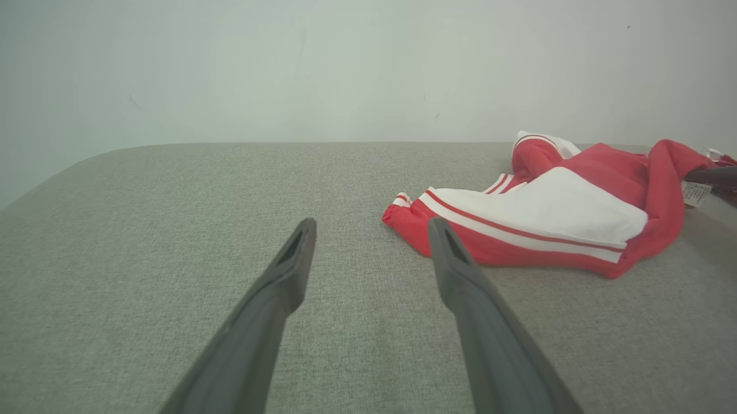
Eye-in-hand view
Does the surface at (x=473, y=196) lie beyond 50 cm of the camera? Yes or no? No
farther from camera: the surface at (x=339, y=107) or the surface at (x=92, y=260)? The more distant is the surface at (x=339, y=107).
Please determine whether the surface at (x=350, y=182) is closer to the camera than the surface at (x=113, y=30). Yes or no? Yes
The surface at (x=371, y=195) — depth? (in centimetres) Approximately 28.5 cm.
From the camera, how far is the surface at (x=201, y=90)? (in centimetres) 50.6 cm.
